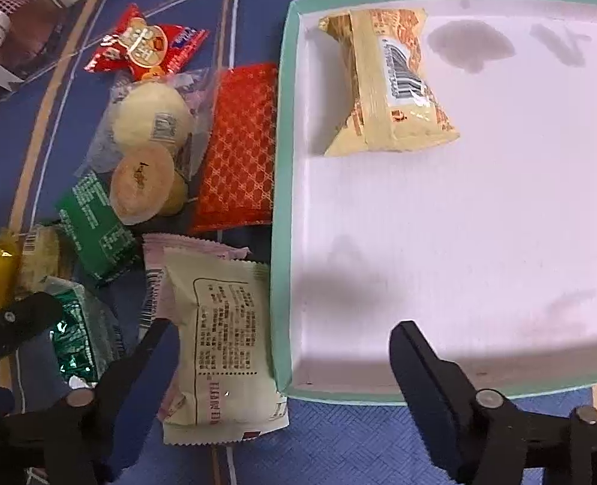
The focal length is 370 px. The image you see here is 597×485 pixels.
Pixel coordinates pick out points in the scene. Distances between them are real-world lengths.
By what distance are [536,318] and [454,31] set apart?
0.179 m

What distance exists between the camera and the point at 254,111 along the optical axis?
0.212m

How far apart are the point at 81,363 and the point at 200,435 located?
7.4cm

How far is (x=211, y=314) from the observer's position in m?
0.152

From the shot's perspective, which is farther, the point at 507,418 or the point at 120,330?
the point at 120,330

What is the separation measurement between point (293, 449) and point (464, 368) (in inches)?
3.62

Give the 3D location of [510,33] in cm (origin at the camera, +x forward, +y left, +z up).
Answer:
(18.4, -14.2, 13.4)

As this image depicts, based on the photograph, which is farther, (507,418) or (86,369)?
(86,369)

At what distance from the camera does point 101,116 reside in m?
0.274

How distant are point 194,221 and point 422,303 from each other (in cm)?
13.1

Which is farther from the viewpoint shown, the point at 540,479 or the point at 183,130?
the point at 183,130

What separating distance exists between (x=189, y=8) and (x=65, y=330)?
29.1 cm

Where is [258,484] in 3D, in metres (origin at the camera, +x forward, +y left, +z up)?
(0.164, 0.020, -0.129)

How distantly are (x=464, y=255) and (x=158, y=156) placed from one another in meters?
0.169

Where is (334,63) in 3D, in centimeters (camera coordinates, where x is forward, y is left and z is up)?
(21.1, -2.4, 11.2)

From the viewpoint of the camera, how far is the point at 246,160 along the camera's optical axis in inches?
7.93

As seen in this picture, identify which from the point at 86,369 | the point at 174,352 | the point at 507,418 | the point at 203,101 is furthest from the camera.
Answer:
the point at 203,101

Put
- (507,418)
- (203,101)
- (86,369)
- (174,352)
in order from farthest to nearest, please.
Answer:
1. (203,101)
2. (86,369)
3. (174,352)
4. (507,418)

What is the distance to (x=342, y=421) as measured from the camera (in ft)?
0.537

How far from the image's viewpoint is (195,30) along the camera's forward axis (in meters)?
0.250

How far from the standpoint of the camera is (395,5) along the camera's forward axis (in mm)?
198

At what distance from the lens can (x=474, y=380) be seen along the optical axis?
0.487 feet

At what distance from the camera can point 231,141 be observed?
0.688ft
